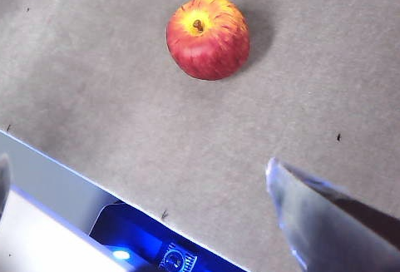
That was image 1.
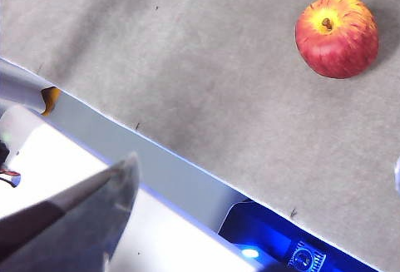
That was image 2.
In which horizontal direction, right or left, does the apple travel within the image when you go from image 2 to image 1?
Left.
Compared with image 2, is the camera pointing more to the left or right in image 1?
Right.
